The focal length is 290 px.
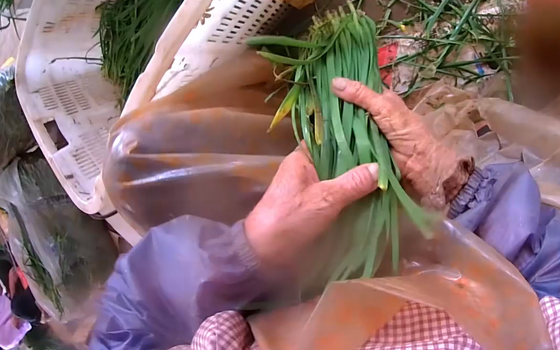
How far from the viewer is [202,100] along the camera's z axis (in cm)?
37.5

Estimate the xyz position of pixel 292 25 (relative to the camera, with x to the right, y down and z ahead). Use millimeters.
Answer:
(17, -326, 581)

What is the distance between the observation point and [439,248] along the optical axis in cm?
23.0

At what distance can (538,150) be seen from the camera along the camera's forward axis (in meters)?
0.268

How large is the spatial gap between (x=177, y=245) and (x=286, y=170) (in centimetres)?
10.5

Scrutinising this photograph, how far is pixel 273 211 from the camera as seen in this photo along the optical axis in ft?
0.678

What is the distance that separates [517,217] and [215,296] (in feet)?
0.853

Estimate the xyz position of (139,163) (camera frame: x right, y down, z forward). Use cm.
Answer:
(-14.0, -1.0, 26.3)

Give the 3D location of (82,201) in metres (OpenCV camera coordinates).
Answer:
(-0.375, 0.049, 0.455)

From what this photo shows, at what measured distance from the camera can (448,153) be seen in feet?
0.751

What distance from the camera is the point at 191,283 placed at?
192mm

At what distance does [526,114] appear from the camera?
0.902 feet

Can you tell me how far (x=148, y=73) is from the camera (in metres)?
0.317

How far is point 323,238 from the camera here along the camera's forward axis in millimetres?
222
